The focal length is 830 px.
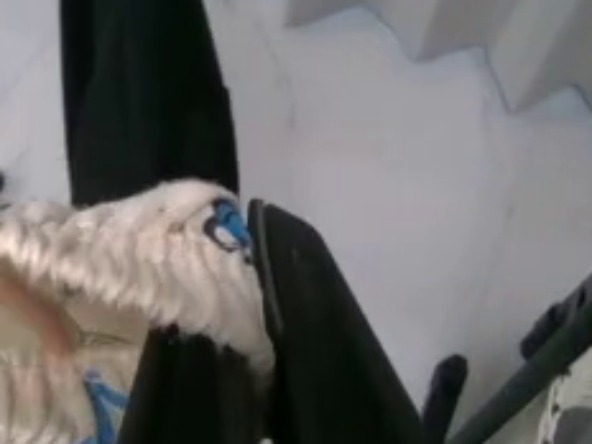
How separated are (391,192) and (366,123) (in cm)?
13.2

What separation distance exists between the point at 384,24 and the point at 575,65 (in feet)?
1.04

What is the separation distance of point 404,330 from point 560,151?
1.426 feet

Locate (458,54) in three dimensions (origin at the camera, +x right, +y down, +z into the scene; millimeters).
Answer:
(272, -286, 1477)

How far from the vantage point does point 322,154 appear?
52.84 inches

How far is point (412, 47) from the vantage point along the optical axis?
4.776 feet

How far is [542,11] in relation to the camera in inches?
52.40

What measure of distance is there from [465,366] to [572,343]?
545mm

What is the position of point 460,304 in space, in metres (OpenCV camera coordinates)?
(0.236, 0.122, 1.248)

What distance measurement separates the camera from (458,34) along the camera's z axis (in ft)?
4.75

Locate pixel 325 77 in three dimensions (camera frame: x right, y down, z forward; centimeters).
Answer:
(4.5, -24.2, 141.4)

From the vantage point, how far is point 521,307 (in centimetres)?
126.5

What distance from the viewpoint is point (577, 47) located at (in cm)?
137.3

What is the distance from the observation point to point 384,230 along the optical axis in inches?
50.73

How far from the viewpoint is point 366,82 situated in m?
1.42

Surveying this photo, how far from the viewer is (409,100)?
55.78 inches

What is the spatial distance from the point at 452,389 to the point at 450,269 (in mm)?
207
